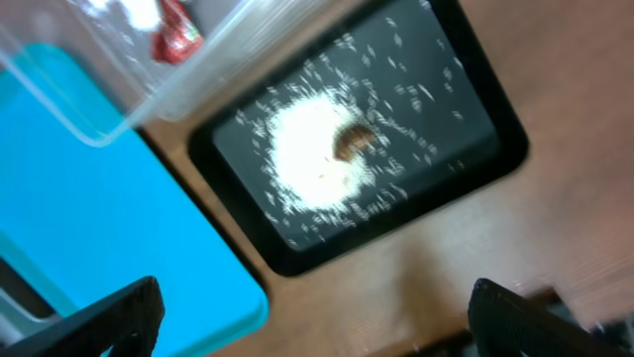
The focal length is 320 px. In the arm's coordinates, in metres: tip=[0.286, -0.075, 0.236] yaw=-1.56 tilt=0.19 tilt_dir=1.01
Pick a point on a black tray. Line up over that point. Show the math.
Black tray: at (472, 149)
Where the gripper would land: (353, 139)
Offset right in the image: about 0.112 m
Offset up in the image: about -0.009 m
Image right, in the arm's axes = (cos(yaw), sin(yaw)) = (cos(-1.56), sin(-1.56)) = (0.011, -1.000)
Image up, in the arm's axes = (-sin(yaw), cos(yaw)) = (1.000, 0.011)
Move = offset right * image right + offset up * image up = 0.112 * (0.011, -1.000) + (-0.009) * (1.000, 0.011) = (-0.008, -0.112) m
New position = tip + move = (0.286, -0.075) + (-0.008, -0.112) = (0.278, -0.187) m
Length of the move = sqrt((-0.008)^2 + (-0.112)^2) = 0.112 m
Lined up already (within 0.02 m)? 0.112 >= 0.02, so no
